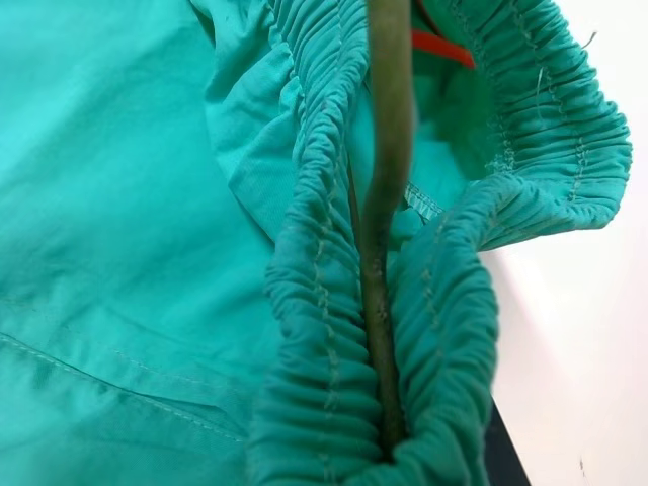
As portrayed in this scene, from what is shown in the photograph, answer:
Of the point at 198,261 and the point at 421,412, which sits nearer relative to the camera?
the point at 421,412

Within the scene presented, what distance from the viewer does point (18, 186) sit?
13.5cm

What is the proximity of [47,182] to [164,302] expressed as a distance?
60 millimetres

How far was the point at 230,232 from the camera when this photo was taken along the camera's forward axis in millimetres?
137

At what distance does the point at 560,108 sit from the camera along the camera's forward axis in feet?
0.39

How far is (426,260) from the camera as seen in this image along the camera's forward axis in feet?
0.25

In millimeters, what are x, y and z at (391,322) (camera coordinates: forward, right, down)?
(77, 14, 15)

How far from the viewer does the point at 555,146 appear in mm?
124

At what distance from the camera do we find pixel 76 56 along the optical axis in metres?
0.15

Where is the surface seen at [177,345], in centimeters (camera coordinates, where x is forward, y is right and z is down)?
(12.6, -4.5, 3.3)

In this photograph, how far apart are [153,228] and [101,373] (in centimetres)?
4.8

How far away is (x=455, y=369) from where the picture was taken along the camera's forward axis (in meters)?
0.07

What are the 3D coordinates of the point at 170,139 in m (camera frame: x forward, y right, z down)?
(0.146, -0.054, -0.038)

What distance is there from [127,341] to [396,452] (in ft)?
0.31

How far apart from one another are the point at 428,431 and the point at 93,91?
6.15 inches

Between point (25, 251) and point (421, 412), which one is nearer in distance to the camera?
point (421, 412)

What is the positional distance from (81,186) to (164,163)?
0.03m

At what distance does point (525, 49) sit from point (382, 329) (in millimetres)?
99

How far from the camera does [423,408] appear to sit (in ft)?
0.23

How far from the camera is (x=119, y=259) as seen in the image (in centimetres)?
13.3
